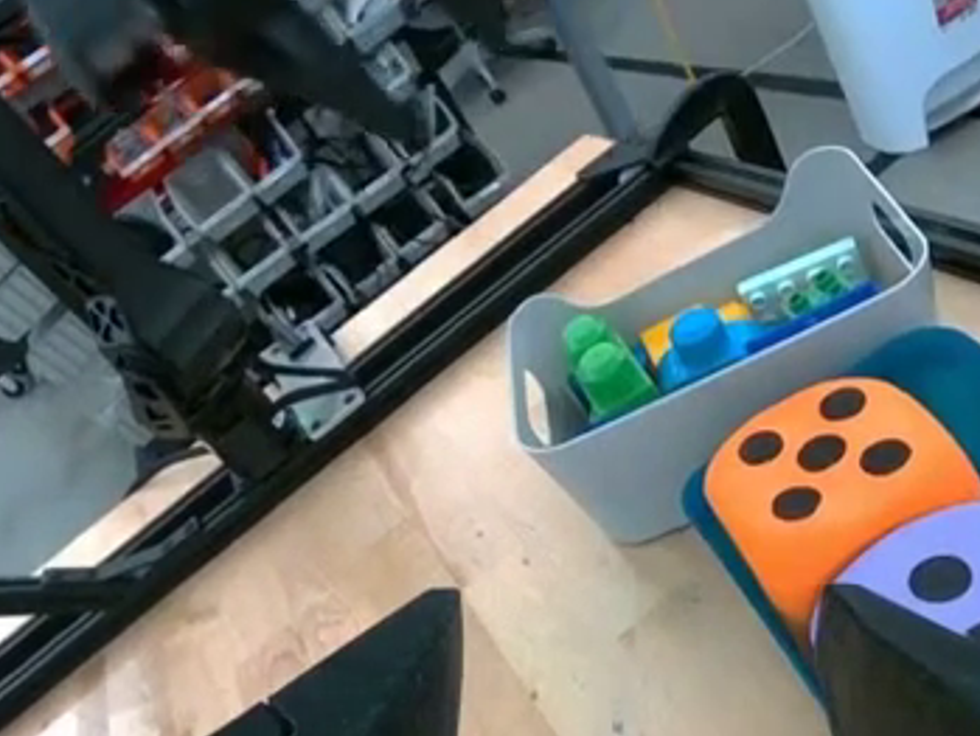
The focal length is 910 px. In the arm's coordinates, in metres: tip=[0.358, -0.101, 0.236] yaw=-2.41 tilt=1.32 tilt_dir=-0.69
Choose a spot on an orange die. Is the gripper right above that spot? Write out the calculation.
Orange die: pixel (841, 464)
Where the gripper would land: below the image
Gap right in the image ~ 0.024 m
Gap up in the image ~ 0.168 m
Image right, in the arm's axes = (cos(yaw), sin(yaw)) = (cos(-2.41), sin(-2.41)) = (-0.744, -0.668)
Image up, in the arm's axes = (-sin(yaw), cos(yaw)) = (0.668, -0.744)
Move = gap right * image right + gap up * image up = 0.024 * (-0.744, -0.668) + 0.168 * (0.668, -0.744) = (0.094, -0.141) m
Goal = tip + move = (0.358, -0.101) + (0.094, -0.141) = (0.452, -0.242) m
Distance to move = sqrt(0.094**2 + (-0.141)**2) = 0.169 m
Lined up (within 0.02 m)? 0.169 >= 0.02, so no
